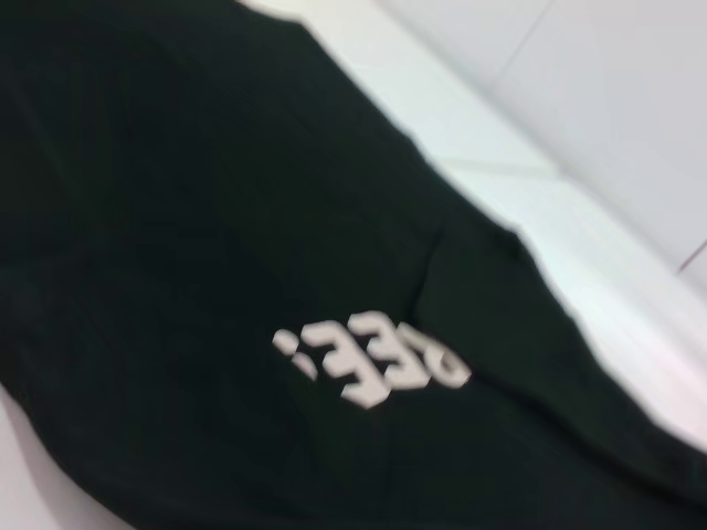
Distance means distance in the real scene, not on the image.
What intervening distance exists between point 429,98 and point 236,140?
0.469 meters

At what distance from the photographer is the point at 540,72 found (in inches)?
39.97

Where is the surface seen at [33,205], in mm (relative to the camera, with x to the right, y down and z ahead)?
(-148, -30, 321)

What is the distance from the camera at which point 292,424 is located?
30.7cm

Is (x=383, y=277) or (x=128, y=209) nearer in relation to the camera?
(x=128, y=209)

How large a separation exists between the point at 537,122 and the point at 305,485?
86.2 centimetres

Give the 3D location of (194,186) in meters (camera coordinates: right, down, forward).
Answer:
(-0.093, -0.051, 0.414)

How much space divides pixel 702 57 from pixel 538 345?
60.4 centimetres

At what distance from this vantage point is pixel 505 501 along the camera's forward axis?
349 millimetres

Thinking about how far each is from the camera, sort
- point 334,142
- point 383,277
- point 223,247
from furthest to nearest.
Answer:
point 334,142, point 383,277, point 223,247

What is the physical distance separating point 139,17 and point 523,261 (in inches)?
15.07

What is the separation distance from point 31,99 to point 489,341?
0.323 metres

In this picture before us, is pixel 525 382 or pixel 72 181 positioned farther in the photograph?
pixel 525 382

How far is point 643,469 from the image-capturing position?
0.443 meters

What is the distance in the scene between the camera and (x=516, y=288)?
0.545m

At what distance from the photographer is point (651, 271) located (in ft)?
2.806

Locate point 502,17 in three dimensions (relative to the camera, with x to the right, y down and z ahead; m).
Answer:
(0.239, -0.389, 1.043)

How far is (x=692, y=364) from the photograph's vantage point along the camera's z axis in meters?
0.668

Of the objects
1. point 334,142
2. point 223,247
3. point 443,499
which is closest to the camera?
point 443,499

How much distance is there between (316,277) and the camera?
1.353 feet

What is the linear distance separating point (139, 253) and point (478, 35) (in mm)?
874

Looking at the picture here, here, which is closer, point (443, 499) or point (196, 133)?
point (443, 499)

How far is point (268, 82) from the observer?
612 millimetres
